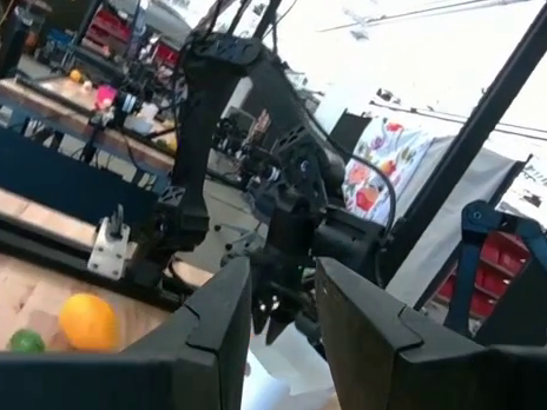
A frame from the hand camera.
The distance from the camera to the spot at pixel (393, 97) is 4371 mm.
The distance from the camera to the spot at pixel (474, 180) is 2642 mm.
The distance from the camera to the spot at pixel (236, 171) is 1849 mm.
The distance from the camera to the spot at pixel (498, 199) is 2562 mm.
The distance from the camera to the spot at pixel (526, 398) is 37 mm.
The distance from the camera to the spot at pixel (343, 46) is 4819 mm.
